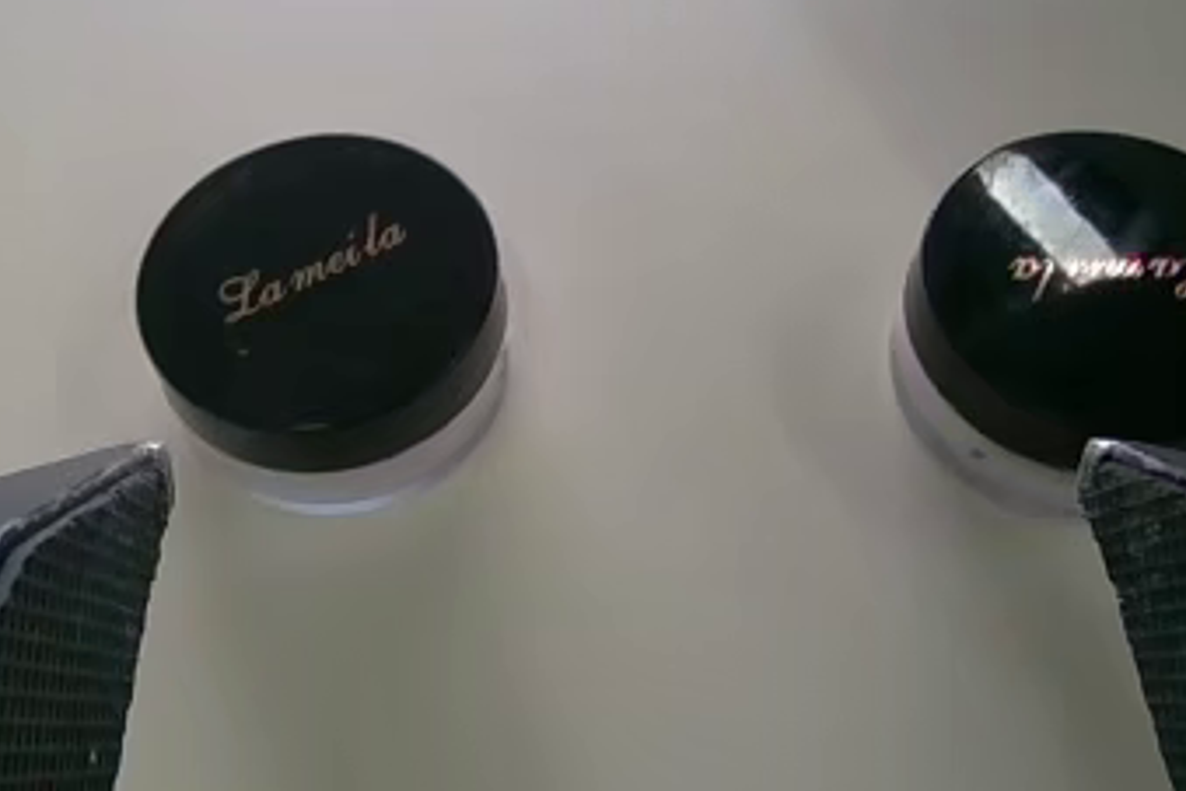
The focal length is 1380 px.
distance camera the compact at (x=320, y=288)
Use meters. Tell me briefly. The compact at (x=320, y=288) lies at roughly 0.187 meters from the camera.
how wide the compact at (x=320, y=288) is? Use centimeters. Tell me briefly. The compact at (x=320, y=288) has a width of 5.0 centimeters.
